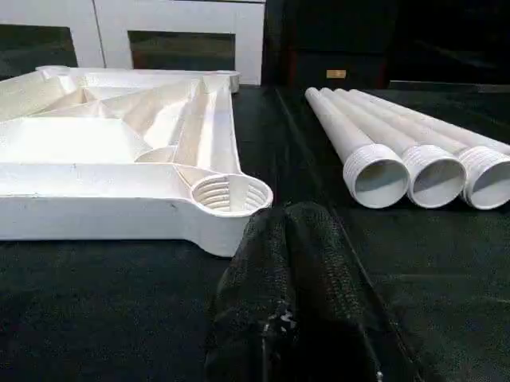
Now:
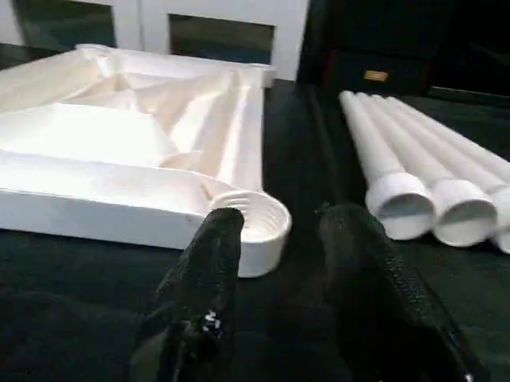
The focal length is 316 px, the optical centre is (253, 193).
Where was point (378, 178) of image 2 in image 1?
[352, 152]
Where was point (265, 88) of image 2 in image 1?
[232, 91]
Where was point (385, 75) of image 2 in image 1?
[345, 72]
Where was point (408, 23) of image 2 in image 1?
[359, 22]
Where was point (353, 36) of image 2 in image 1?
[310, 37]
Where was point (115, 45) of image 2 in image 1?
[76, 64]
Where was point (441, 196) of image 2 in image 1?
[412, 160]
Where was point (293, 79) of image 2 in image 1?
[258, 82]
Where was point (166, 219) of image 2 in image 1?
[148, 205]
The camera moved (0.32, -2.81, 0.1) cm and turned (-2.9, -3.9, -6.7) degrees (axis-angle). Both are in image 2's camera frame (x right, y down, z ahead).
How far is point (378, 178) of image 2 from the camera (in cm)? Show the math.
In image 1: (352, 152)
Lens distortion: small
Without the rotation = (352, 152) rotated by (2.9, 3.9, 6.7) degrees = (382, 148)
Disparity in y = 148 − 178 = -30 px
Pixels from centre = 148 − 193 = -45 px
Depth = (focal length × move down − pixels from centre × move ahead) / disparity = (316 × (-2.81) − (-45) × 0.1) / (-30) = (-887.96 − (-4.5)) / (-30) = -883.46 / (-30) = 29.4 cm
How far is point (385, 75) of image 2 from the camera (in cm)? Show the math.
In image 1: (345, 72)
Lens distortion: small
Without the rotation = (345, 72) rotated by (2.9, 3.9, 6.7) degrees = (386, 64)
Disparity in y = 64 − 75 = -11 px
Pixels from centre = 64 − 193 = -129 px
Depth = (focal length × move down − pixels from centre × move ahead) / disparity = (316 × (-2.81) − (-129) × 0.1) / (-11) = (-887.96 − (-12.9)) / (-11) = -875.06 / (-11) = 79.6 cm
